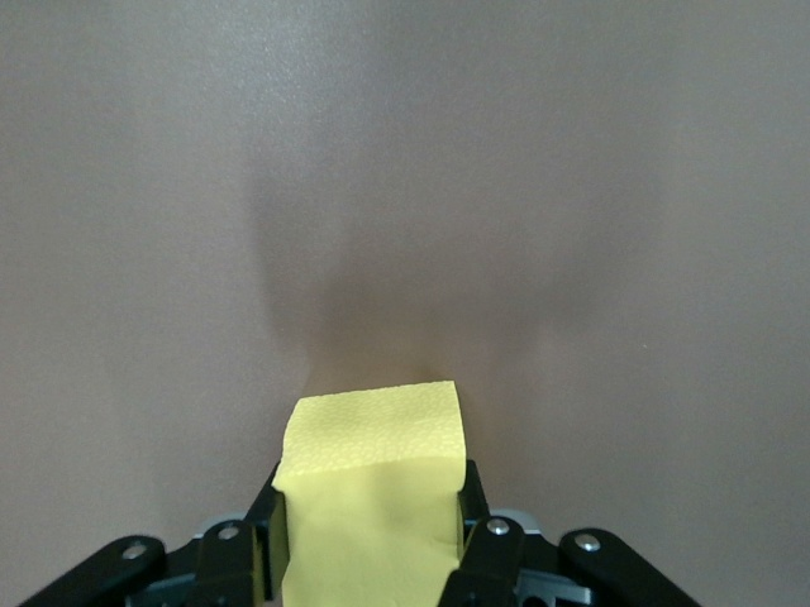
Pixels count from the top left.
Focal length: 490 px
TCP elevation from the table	3 centimetres.
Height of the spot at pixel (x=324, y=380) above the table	0 centimetres.
